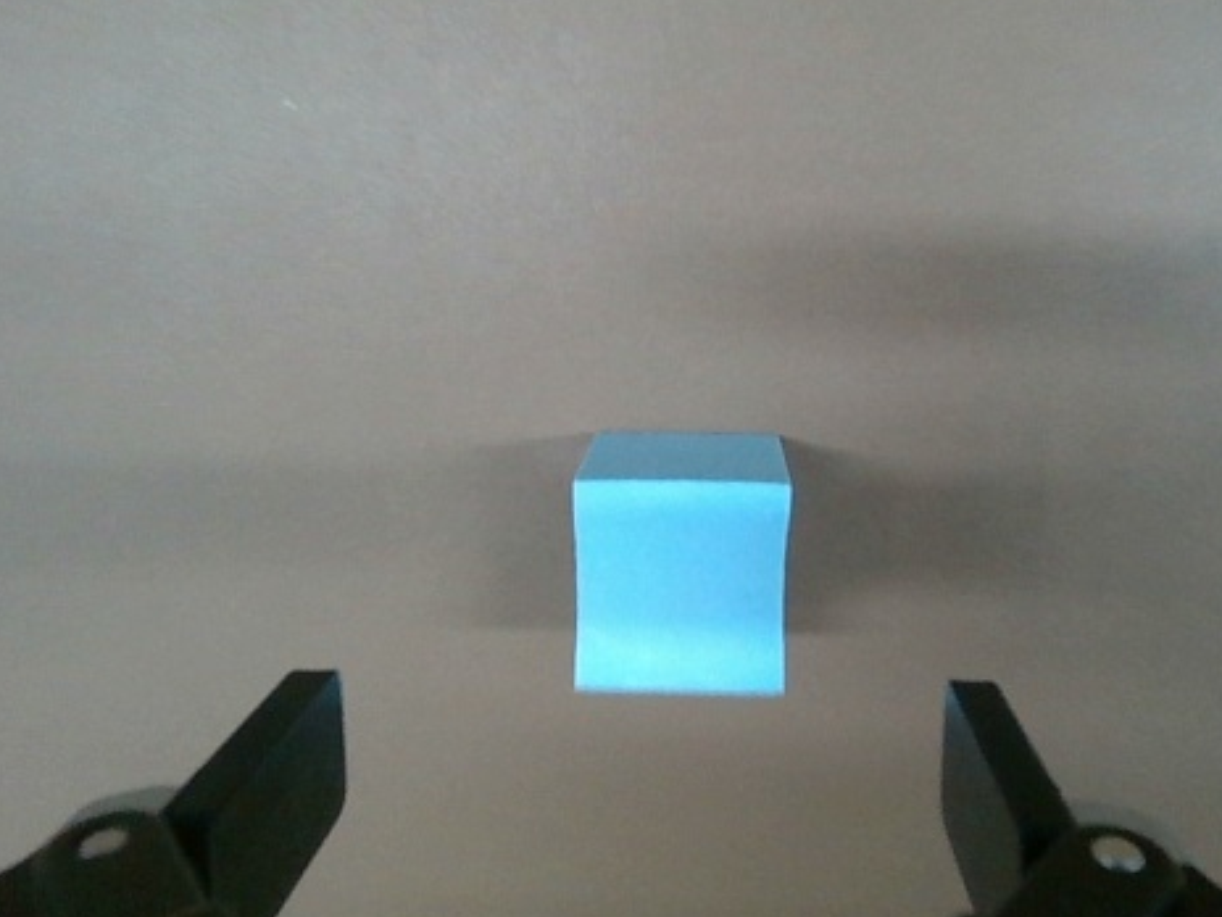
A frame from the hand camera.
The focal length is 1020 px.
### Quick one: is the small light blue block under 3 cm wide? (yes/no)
no

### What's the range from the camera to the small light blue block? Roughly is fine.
27 cm

